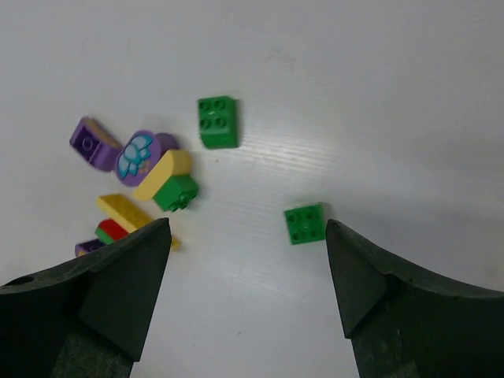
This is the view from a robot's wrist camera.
Operator: If you had to nudge the purple brick at (98, 149) into the gripper's reach, which direction, left or right, in the camera frame would you nudge it?
Robot: right
Operator: Which way, left or right in the camera's view, would the green square lego at (217, 110) move if kicked on the side turned toward the purple brick at (98, 149)?
Robot: right
